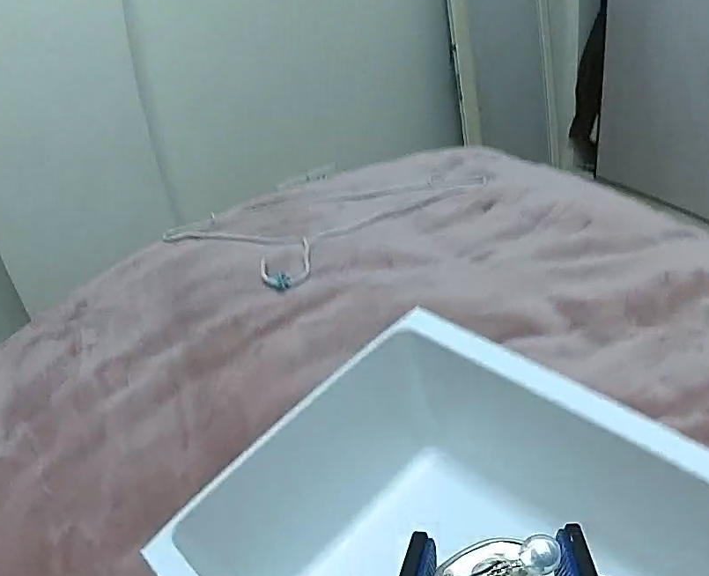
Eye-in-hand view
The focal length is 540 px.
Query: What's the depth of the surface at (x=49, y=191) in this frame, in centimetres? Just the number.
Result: 97.0
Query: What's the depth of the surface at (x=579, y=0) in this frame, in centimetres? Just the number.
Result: 150.2
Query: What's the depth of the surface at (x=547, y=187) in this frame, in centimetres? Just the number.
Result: 58.5
